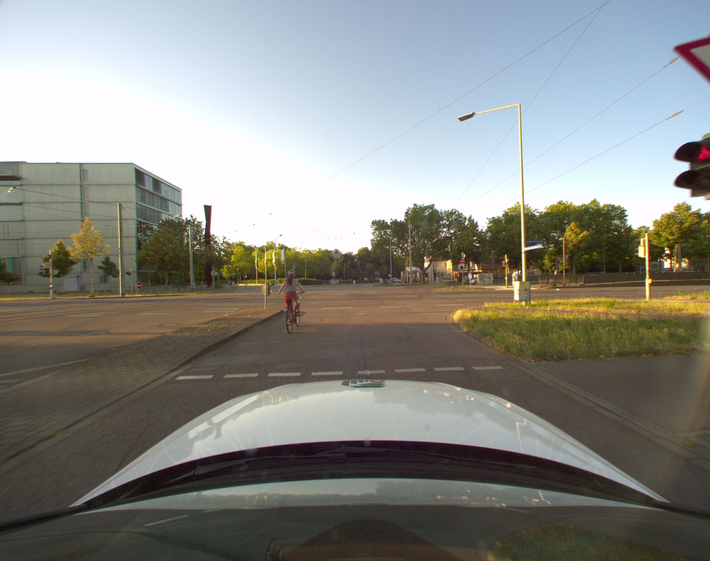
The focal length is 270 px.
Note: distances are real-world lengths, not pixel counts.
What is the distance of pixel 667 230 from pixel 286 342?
1458 inches

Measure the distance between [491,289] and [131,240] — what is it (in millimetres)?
67885

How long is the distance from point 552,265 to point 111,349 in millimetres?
87503

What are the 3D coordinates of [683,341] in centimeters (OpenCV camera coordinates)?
(643, 123, 528)

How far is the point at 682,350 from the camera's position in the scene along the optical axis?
4901 mm

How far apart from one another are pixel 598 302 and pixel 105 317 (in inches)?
860

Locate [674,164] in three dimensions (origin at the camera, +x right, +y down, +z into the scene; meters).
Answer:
(3.29, -1.18, 2.78)

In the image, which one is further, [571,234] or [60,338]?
[571,234]

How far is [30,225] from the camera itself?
54.4 meters

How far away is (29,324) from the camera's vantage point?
1024 centimetres

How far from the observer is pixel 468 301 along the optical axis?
1553cm

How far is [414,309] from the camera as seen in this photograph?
12785 mm

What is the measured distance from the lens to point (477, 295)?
743 inches

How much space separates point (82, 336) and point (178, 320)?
2810 mm

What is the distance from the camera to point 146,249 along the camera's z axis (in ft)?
154

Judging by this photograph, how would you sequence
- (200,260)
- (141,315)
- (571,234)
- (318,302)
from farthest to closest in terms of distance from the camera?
1. (200,260)
2. (571,234)
3. (318,302)
4. (141,315)

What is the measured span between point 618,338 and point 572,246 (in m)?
39.4

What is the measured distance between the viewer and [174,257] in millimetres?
49163

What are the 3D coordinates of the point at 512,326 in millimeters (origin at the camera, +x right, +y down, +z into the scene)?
(4291, 1323, 7485)

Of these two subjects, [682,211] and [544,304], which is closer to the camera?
[544,304]

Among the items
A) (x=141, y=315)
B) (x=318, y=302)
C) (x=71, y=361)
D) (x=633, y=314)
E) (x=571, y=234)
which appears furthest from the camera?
(x=571, y=234)

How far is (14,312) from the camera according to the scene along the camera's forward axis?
45.3 ft

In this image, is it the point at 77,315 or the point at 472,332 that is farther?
the point at 77,315
